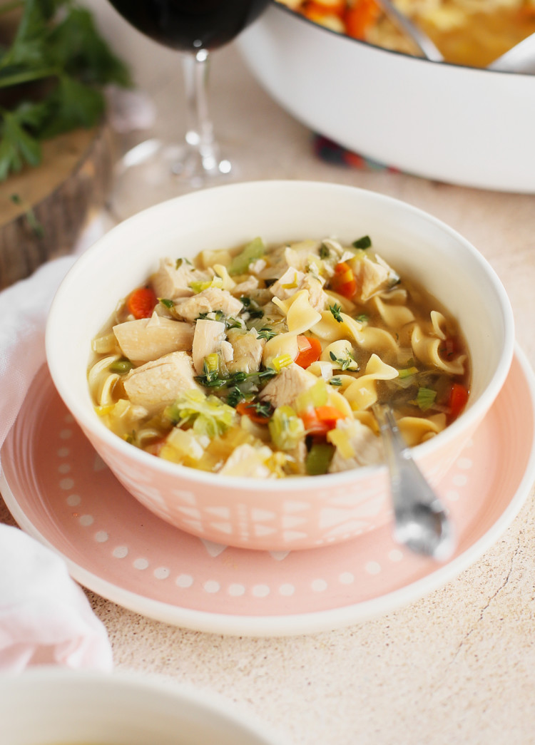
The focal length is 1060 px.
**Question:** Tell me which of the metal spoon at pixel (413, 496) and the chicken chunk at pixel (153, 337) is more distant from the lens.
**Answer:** chicken chunk

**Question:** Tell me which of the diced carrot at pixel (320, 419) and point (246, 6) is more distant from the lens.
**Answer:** point (246, 6)

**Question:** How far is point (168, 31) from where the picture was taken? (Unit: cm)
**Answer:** 50.6

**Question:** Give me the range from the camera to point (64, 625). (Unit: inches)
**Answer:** 12.8

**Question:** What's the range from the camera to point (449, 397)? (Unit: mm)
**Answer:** 389

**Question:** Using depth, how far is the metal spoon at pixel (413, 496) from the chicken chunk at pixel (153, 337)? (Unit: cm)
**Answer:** 13.1

